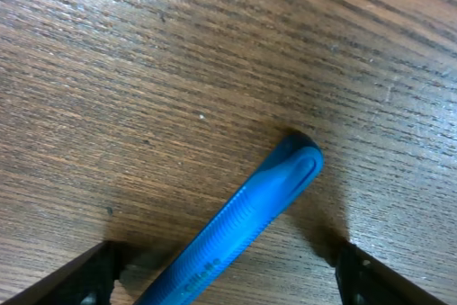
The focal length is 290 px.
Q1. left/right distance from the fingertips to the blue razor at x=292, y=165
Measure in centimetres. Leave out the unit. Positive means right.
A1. 1.6

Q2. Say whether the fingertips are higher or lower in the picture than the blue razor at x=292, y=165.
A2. lower

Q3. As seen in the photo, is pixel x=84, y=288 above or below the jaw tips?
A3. below

